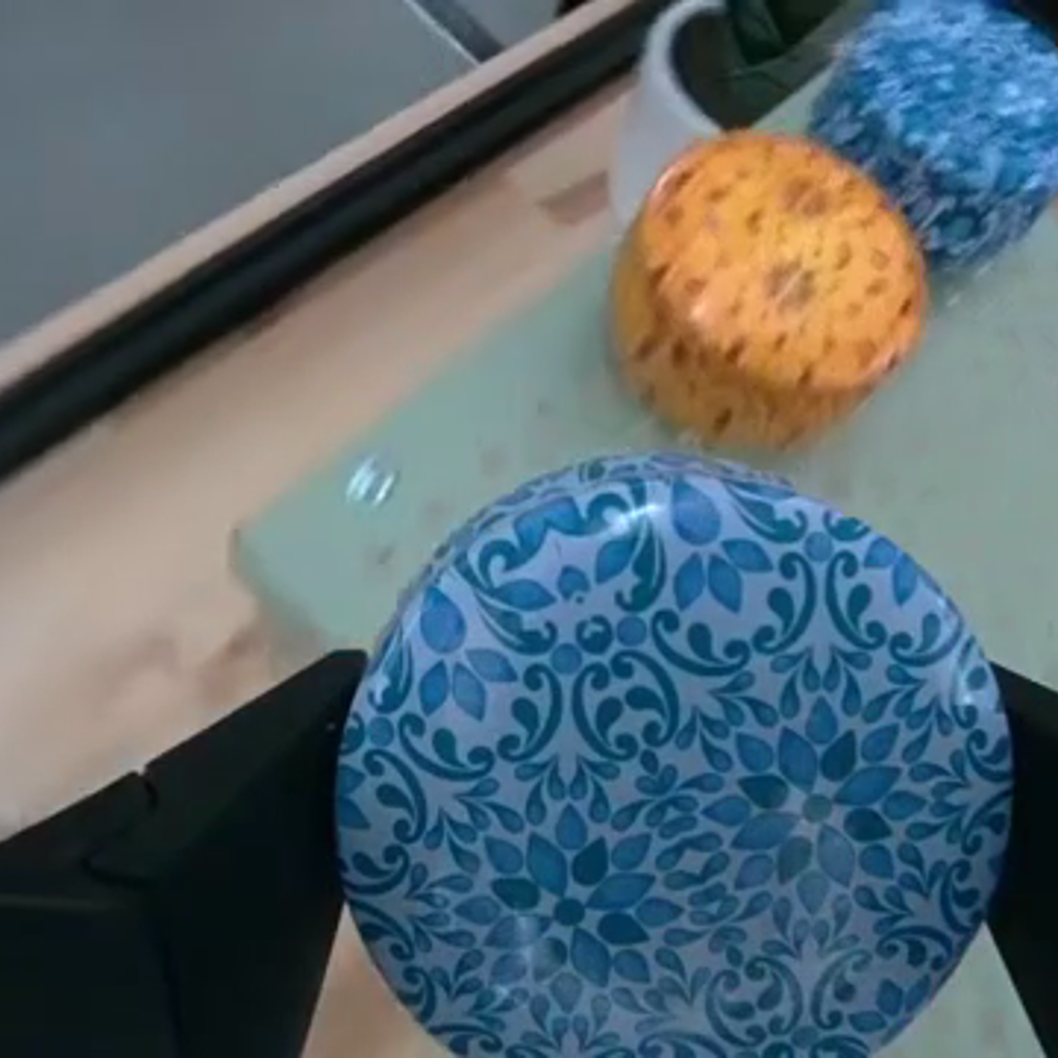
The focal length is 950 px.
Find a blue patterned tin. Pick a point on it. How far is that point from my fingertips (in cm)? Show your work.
Where the fingertips would meet: pixel (656, 704), depth: about 11.0 cm
Blue patterned tin: pixel (674, 750), depth: about 8.4 cm
Forward = object depth - fingertip depth = 8.4 - 11.0 = -2.6 cm
Right of the fingertips: about -0.1 cm
Down from the fingertips: about 0.0 cm
Straight-line distance = sqrt(forward^2 + right^2 + down^2) = sqrt((-2.6)^2 + (-0.1)^2 + 0.0^2) = 2.6 cm
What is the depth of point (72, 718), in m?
0.307
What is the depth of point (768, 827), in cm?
8.6
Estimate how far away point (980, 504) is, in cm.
23.0
